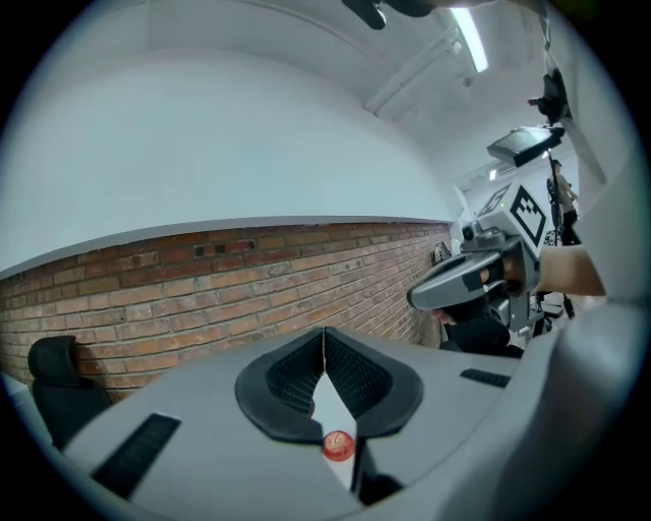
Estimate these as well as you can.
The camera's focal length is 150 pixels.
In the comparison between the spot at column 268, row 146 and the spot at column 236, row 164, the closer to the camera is the spot at column 236, row 164.
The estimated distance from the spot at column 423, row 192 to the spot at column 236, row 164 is 174.2 cm.
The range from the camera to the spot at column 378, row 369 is 6.3 cm.
